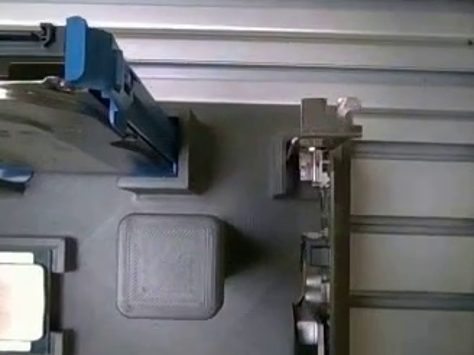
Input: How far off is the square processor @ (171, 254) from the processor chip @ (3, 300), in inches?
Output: approx 6.5 in
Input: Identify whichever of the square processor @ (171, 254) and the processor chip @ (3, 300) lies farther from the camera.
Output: That's the processor chip.
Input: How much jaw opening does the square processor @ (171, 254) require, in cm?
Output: That'd be about 2.8 cm.
